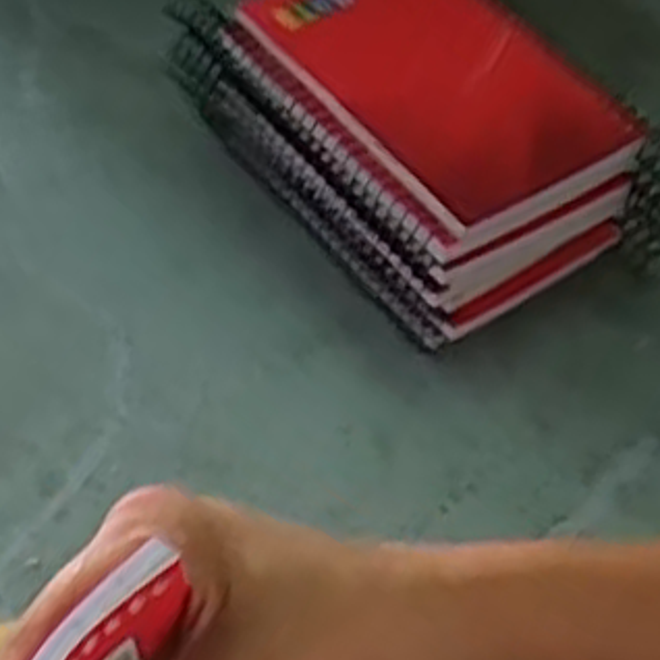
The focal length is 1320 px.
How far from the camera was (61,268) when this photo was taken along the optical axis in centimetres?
49.1

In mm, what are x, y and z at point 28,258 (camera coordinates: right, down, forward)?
(-112, -26, 494)

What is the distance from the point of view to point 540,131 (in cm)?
43.3

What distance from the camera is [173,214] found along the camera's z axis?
50.7 cm

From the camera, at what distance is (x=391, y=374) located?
0.460 metres

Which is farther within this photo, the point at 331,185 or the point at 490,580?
the point at 331,185

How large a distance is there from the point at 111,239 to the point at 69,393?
0.235 feet

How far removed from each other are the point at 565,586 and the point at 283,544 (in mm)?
68

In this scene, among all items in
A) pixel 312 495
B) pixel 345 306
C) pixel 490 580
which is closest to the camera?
pixel 490 580

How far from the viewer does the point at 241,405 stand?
449 millimetres

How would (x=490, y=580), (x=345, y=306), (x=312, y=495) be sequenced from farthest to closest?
(x=345, y=306), (x=312, y=495), (x=490, y=580)

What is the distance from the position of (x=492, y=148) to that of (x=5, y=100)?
0.222 metres

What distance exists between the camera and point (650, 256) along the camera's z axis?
0.479m

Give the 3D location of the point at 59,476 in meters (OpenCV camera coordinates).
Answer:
(-0.089, 0.048, 0.435)

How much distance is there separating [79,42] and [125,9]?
24 millimetres

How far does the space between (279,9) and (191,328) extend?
11.7 centimetres

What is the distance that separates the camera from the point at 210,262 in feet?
1.611

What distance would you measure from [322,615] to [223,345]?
0.638ft

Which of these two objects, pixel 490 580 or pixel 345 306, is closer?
pixel 490 580

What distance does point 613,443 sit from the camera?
444 mm

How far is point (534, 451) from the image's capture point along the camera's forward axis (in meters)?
0.436

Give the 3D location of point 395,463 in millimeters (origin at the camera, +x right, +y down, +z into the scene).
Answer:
(22, 45, 436)
